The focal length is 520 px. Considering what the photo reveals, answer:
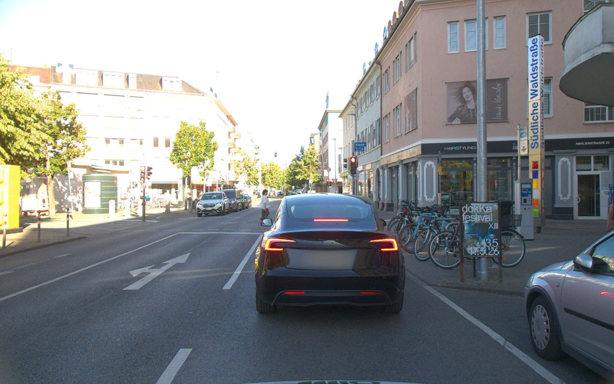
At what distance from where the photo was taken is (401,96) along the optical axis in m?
32.6

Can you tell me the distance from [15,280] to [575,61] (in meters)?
11.2

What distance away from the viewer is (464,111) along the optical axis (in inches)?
1054

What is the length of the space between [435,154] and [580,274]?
76.5ft

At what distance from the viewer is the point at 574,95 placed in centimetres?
1308

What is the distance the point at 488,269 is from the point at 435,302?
1.93 meters

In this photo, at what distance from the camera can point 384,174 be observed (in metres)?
39.1

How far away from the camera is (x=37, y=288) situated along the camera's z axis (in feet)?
27.8

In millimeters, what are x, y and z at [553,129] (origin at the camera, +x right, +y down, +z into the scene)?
(11900, -2776, 25415)

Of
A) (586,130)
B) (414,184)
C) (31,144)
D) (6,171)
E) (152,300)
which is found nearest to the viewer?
(152,300)

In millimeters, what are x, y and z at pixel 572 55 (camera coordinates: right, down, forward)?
(5277, -2570, 10440)

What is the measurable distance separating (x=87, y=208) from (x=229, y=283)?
30.9m

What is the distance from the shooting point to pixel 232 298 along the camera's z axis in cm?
742

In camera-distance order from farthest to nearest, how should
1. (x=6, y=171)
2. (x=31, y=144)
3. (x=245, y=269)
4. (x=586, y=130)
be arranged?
1. (x=586, y=130)
2. (x=31, y=144)
3. (x=6, y=171)
4. (x=245, y=269)

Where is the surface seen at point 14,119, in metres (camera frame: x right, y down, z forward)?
(-12.19, -2.72, 21.13)

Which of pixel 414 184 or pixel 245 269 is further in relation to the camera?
pixel 414 184

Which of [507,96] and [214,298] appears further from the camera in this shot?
[507,96]

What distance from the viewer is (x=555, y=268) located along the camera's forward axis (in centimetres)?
483

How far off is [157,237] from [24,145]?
7327mm

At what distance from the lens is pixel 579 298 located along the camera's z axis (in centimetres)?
419

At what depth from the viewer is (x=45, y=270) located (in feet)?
34.8

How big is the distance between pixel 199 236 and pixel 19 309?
35.2 feet

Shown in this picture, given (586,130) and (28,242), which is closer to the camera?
(28,242)
